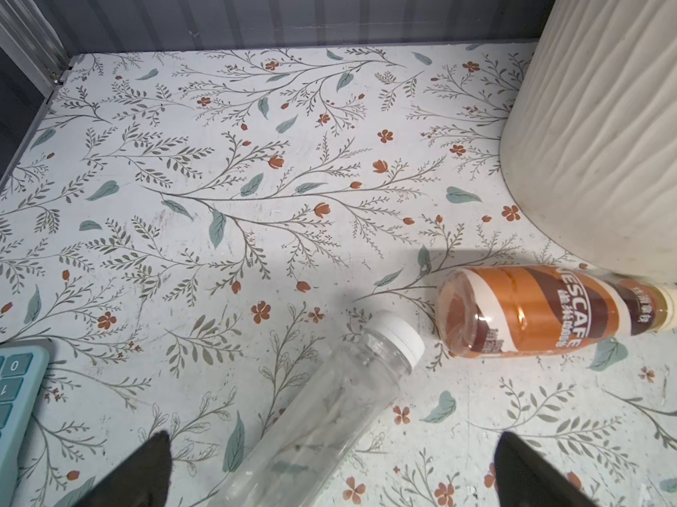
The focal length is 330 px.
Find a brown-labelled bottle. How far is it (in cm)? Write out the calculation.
Pixel: (509, 311)
Opposite edges: (559, 268), (562, 353)
Apparent span = sqrt((562 - 559)^2 + (353 - 268)^2) = 85 px
Actual span ≈ 5.1 cm
Distance from the camera = focal length * actual span / apparent span = 330 * 5.1 / 85 = 19.8 cm
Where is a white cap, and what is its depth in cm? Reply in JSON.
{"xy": [386, 323], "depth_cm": 20.4}
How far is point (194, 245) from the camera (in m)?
0.295
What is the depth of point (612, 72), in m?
0.182
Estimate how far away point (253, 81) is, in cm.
38.7
